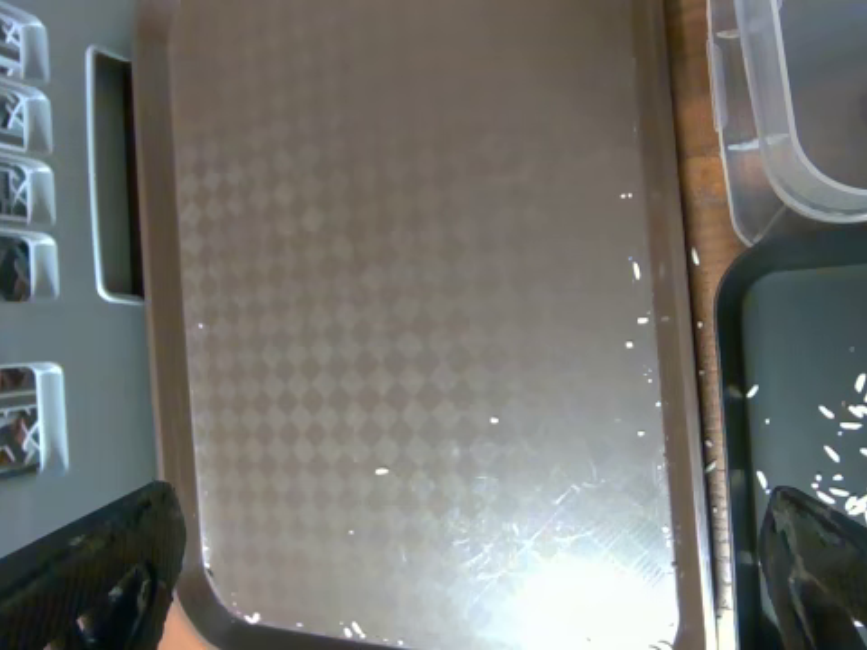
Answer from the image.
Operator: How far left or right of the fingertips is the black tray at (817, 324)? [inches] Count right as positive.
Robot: 5.2
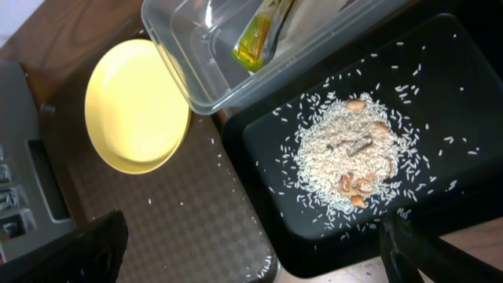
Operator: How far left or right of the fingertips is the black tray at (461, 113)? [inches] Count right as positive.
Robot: 7.8
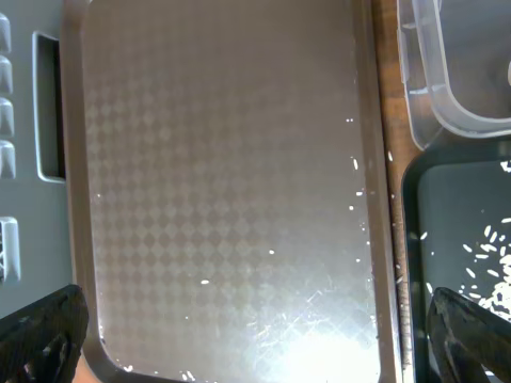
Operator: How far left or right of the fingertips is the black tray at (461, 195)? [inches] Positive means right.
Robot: 5.3
